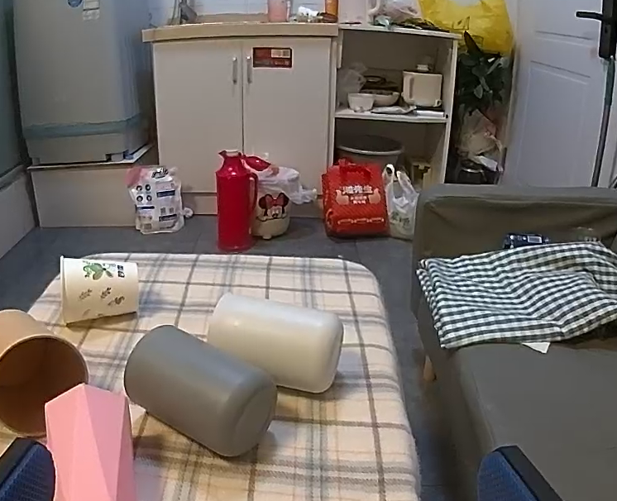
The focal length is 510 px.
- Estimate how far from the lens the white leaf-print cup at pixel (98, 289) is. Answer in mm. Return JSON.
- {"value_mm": 479}
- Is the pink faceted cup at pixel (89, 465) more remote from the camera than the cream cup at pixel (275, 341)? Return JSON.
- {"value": false}
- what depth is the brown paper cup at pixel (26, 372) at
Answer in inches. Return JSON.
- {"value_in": 15.9}
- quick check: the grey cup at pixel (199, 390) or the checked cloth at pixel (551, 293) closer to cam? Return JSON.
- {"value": "grey cup"}
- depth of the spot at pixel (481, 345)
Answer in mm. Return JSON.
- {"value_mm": 830}
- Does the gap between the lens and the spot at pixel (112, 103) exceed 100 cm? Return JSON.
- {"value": true}
